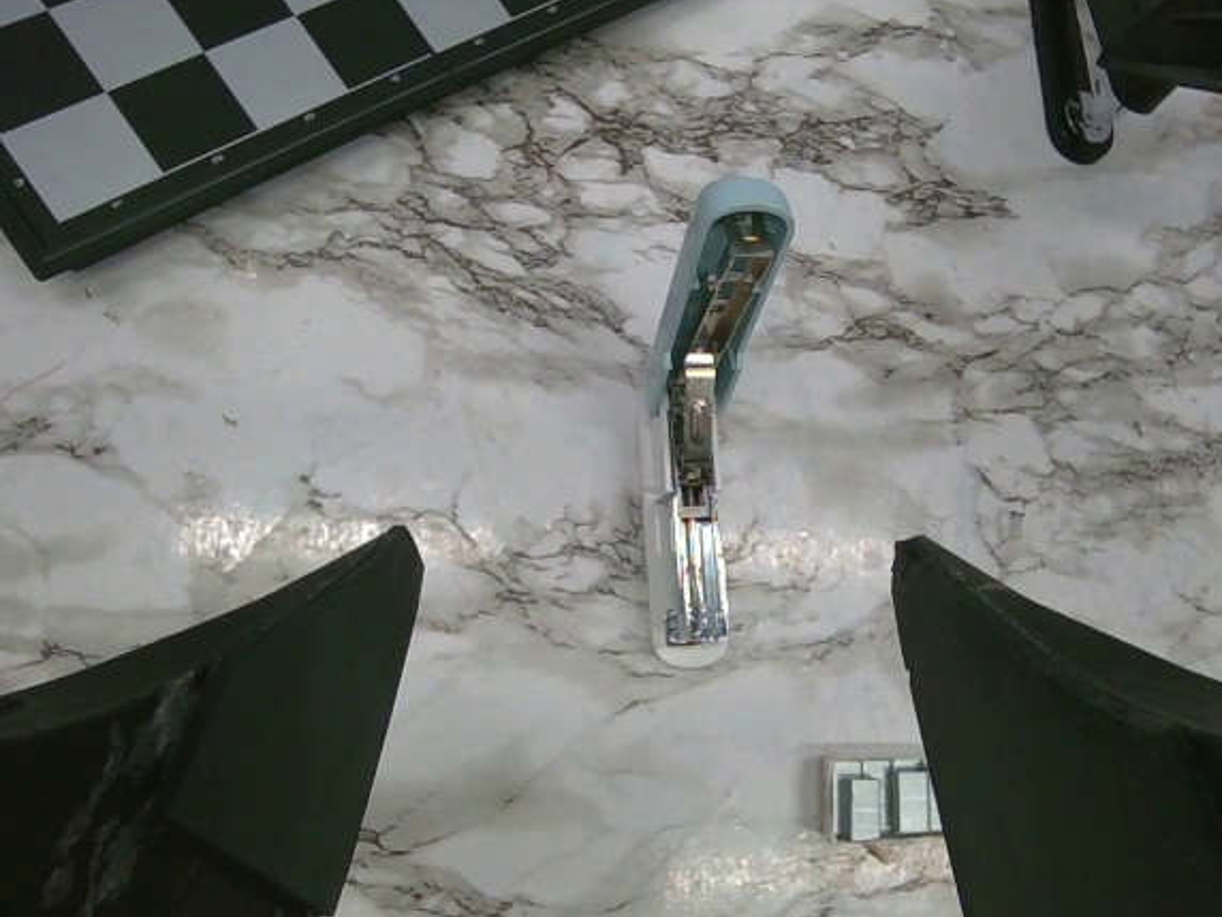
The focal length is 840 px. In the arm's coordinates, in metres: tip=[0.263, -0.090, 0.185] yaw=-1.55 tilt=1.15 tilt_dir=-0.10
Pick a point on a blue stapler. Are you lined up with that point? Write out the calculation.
Blue stapler: pixel (738, 236)
Going straight down, the gripper lands at: (550, 616)
Gap right in the picture: about 0.038 m
Gap up in the picture: about 0.101 m
Picture right, in the arm's axes = (cos(yaw), sin(yaw)) = (cos(-1.55), sin(-1.55)) = (0.021, -1.000)
Picture up, in the arm's axes = (-sin(yaw), cos(yaw)) = (1.000, 0.021)
Move = gap right * picture right + gap up * picture up = 0.038 * (0.021, -1.000) + 0.101 * (1.000, 0.021) = (0.102, -0.036) m
Goal = tip + move = (0.263, -0.090) + (0.102, -0.036) = (0.365, -0.126) m
Length of the move = sqrt(0.102^2 + (-0.036)^2) = 0.108 m
Lined up (within 0.02 m)? 0.108 >= 0.02, so no
